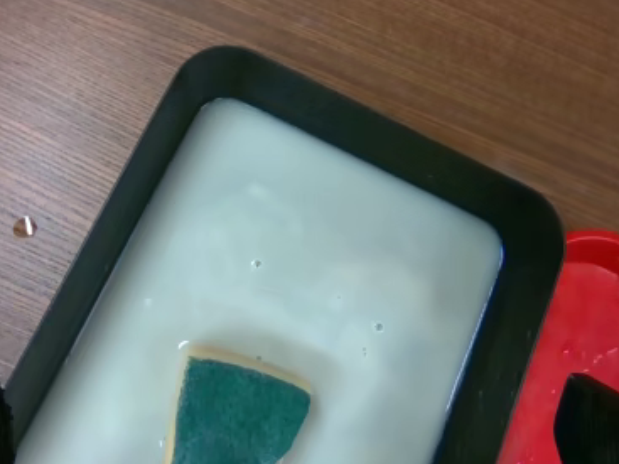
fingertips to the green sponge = 0.160 m
